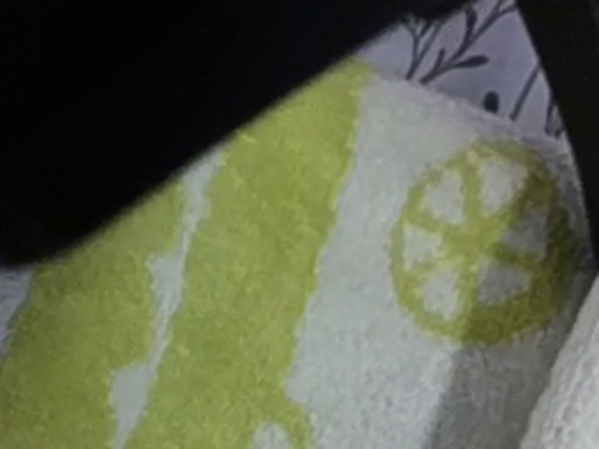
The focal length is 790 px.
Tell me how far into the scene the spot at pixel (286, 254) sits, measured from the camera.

It's about 4.8 inches away.

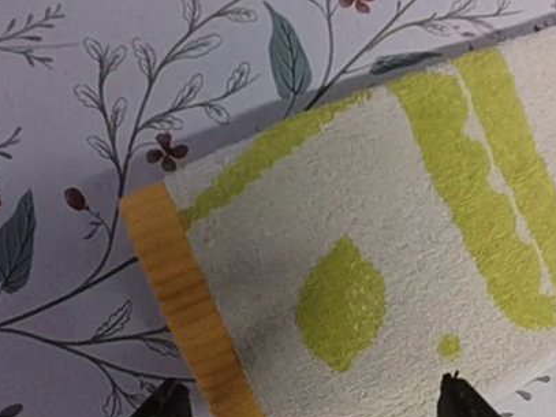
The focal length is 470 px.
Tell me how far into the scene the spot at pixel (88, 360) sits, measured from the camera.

It's about 5.4 inches away.

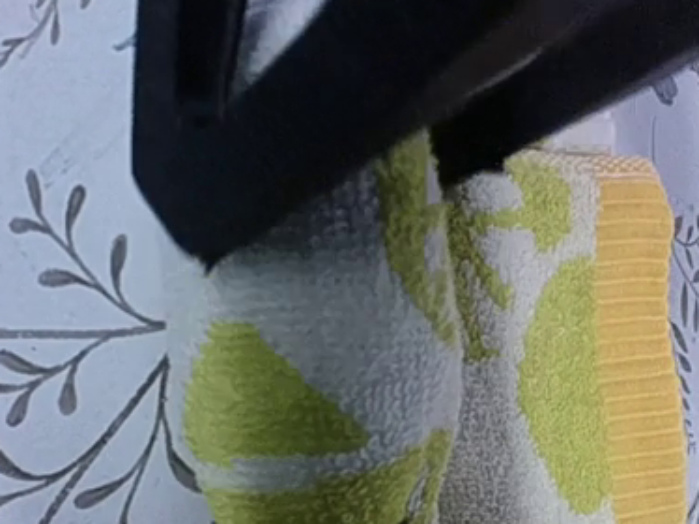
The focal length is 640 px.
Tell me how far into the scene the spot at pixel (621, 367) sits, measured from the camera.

It's about 5.0 inches away.

